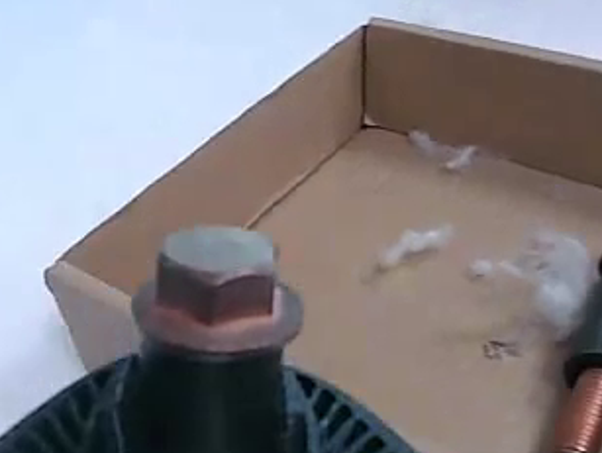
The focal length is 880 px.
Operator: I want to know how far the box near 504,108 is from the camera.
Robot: Roughly 0.297 m.
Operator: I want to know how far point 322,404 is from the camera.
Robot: Roughly 0.114 m.
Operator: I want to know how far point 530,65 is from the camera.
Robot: Roughly 0.284 m.
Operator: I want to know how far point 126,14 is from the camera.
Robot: Roughly 0.469 m.
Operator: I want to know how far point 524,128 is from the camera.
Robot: Roughly 0.296 m.
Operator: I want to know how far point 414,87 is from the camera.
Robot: Roughly 0.311 m.
